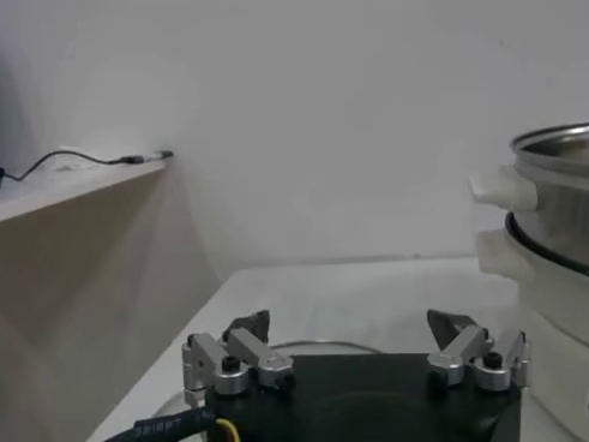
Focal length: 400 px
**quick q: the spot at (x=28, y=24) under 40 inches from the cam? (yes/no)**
yes

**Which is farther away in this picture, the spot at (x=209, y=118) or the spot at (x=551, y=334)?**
the spot at (x=209, y=118)

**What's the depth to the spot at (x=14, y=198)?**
18.4 inches

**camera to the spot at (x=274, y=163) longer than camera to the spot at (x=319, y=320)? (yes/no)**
yes

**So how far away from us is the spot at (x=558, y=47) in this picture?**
20.3 inches

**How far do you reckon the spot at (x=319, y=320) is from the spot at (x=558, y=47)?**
19.6 inches

